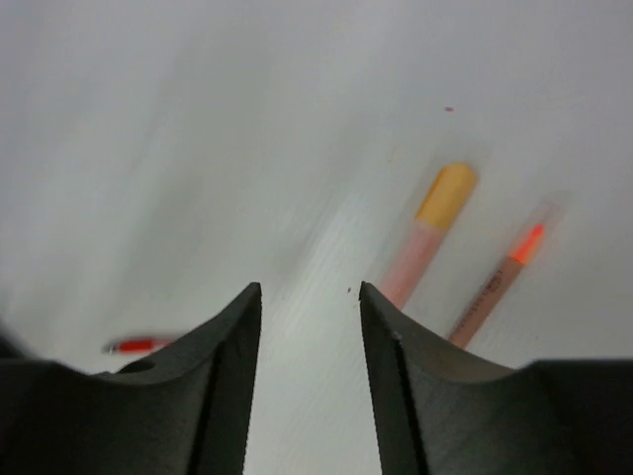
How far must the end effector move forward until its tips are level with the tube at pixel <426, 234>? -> Approximately 75 mm
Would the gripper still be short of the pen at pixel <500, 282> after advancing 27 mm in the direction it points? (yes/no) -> Yes
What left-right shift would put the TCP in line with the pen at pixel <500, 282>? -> Right by 115 mm
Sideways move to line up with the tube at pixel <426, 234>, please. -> Right by 71 mm
